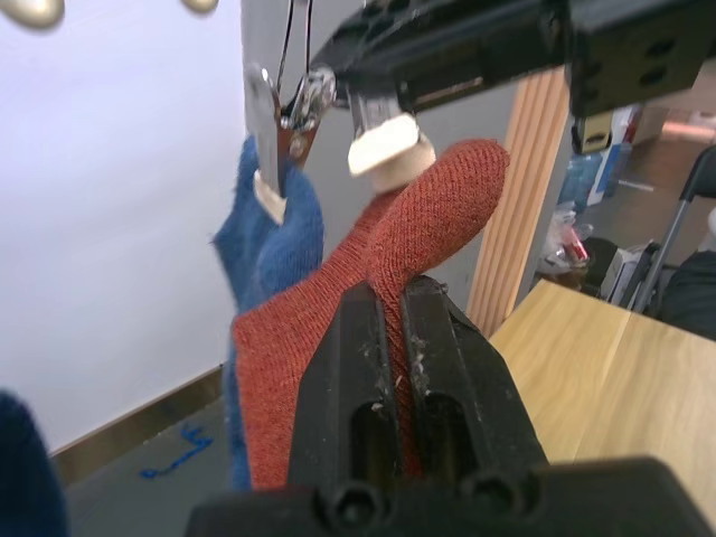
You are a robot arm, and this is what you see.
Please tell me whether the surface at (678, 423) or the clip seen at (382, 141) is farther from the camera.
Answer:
the surface at (678, 423)
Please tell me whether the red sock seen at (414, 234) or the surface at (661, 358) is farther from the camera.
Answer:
the surface at (661, 358)
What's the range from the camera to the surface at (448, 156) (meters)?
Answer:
0.103 m
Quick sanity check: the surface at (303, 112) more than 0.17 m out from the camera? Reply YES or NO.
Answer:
NO
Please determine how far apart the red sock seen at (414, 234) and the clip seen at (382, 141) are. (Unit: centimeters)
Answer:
4.0 cm
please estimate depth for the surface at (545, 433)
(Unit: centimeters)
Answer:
29.0 cm
